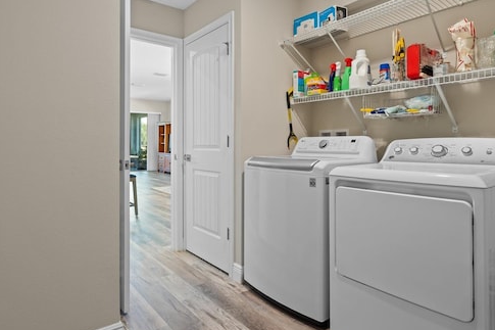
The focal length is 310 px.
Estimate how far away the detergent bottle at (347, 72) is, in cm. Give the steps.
Endpoints: (348, 57), (344, 90)
Real size ≈ 23.3 cm
Apparent size = √((348 - 344)² + (90 - 57)²) = 33 px
Distance from the camera = focal length × real size / apparent size = 310 × 23.3 / 33 = 218.9 cm
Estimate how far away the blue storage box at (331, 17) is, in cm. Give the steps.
Endpoints: (318, 19), (347, 9)
Real size ≈ 22.3 cm
Apparent size = √((347 - 318)² + (19 - 9)²) = 31 px
Distance from the camera = focal length × real size / apparent size = 310 × 22.3 / 31 = 223.0 cm
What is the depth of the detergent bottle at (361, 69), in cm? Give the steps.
Endpoints: (360, 49), (360, 88)
Real size ≈ 26.8 cm
Apparent size = 88 - 49 = 39 px
Distance from the camera = focal length × real size / apparent size = 310 × 26.8 / 39 = 213.0 cm
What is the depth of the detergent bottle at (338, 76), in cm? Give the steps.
Endpoints: (338, 61), (336, 91)
Real size ≈ 21.6 cm
Apparent size = √((338 - 336)² + (91 - 61)²) = 30 px
Distance from the camera = focal length × real size / apparent size = 310 × 21.6 / 30 = 223.2 cm
